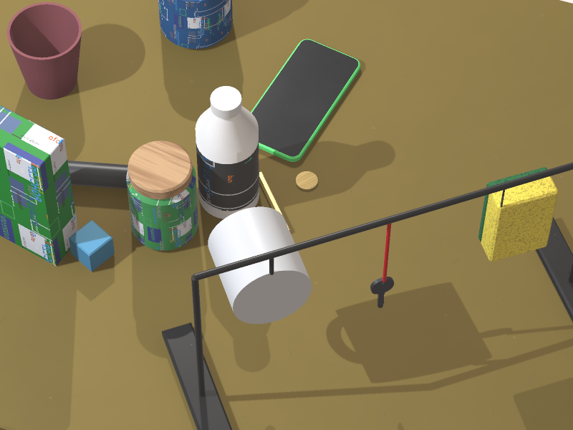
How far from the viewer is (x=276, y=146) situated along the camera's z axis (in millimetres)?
1986

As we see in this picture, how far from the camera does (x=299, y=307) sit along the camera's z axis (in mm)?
1738

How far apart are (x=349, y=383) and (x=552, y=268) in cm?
23.9

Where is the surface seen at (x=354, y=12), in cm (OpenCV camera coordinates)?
(7.5, -22.2, 210.0)

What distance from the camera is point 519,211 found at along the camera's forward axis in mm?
1743

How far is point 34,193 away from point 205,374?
0.779 ft

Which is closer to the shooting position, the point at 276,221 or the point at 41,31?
the point at 276,221

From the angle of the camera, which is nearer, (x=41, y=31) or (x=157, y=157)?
(x=157, y=157)

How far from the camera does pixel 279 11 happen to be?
6.893 ft

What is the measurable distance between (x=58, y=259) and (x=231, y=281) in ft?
0.890

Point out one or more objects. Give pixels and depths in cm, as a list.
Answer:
- sponge [518,217]: 175.1 cm
- cup [46,48]: 204.3 cm

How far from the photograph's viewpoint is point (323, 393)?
6.008 ft

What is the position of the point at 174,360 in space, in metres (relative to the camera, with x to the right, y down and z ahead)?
(-0.108, 0.139, 1.838)

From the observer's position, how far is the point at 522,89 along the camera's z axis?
2041 mm

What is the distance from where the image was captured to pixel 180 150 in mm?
1863

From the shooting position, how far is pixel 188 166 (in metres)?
1.852

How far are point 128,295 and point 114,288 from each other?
0.053ft
